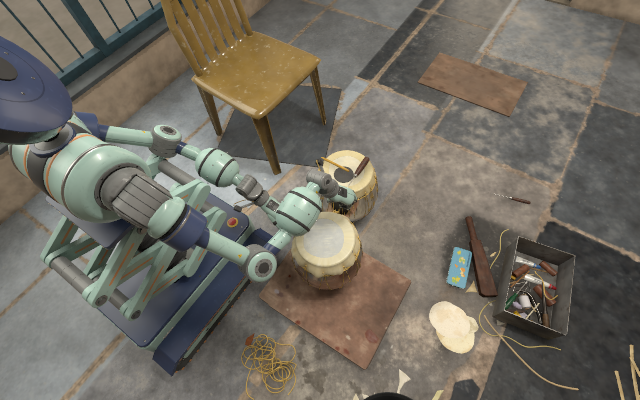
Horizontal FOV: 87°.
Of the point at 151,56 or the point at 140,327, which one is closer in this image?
the point at 140,327

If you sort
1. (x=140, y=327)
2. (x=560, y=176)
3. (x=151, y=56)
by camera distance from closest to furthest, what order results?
1. (x=140, y=327)
2. (x=560, y=176)
3. (x=151, y=56)

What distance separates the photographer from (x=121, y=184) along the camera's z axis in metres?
0.76

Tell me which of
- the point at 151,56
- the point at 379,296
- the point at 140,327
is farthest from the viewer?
the point at 151,56

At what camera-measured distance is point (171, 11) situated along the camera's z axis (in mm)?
1355

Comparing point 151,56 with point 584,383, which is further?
point 151,56

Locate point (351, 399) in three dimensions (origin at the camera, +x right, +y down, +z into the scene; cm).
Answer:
(11.8, 74.6, 126.4)

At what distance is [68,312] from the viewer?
1.50 m

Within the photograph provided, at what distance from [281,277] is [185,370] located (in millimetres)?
519

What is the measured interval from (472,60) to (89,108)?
2283 millimetres

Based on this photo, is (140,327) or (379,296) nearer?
(140,327)

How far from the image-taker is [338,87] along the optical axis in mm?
2098

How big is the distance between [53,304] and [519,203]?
2206mm

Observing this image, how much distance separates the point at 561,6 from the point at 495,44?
0.66 metres

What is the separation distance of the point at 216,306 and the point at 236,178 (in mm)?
529

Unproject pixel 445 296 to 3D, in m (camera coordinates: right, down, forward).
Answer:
(0.531, 0.408, 1.430)

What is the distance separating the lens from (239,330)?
1412mm

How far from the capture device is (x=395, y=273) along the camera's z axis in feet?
4.82

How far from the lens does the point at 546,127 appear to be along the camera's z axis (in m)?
1.84

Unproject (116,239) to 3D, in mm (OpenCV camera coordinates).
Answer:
(-533, 104, 885)

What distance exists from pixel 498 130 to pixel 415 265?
0.94 meters

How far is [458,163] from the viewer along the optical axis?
69.38 inches

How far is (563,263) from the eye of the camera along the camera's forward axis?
4.679 feet
